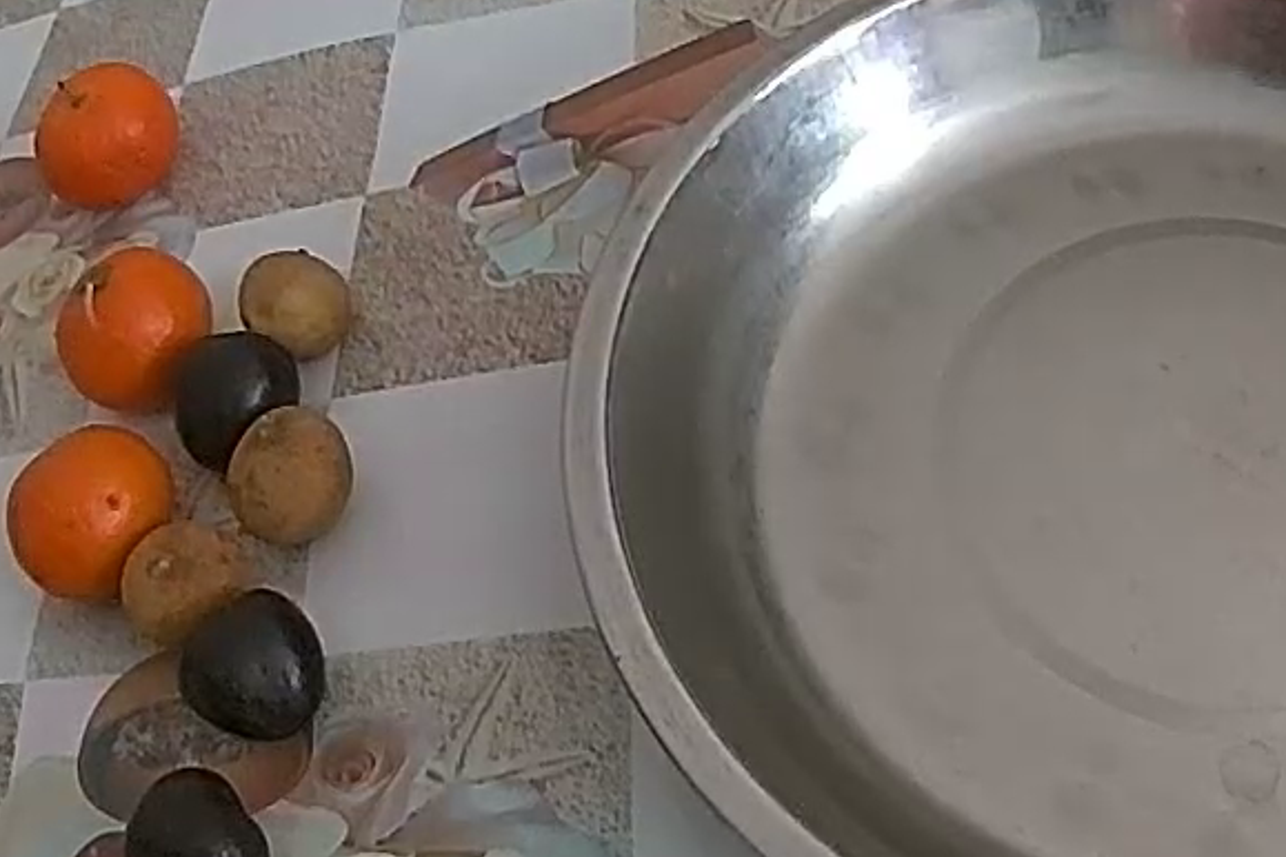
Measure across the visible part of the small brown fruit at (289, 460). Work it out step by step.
Physical size ≈ 2.5 cm
Opposite edges: (289, 409), (289, 545)
Apparent size = 545 - 409 = 136 px
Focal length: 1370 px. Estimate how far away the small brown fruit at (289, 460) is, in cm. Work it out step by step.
Distance from the camera = focal length × physical size / apparent size = 1370 × 2.5 / 136 = 25.2 cm
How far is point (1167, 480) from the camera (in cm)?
23.9
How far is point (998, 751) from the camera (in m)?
0.216
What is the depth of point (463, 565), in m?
0.249
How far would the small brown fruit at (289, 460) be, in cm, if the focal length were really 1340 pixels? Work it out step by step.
Distance from the camera = focal length × physical size / apparent size = 1340 × 2.5 / 136 = 24.6 cm
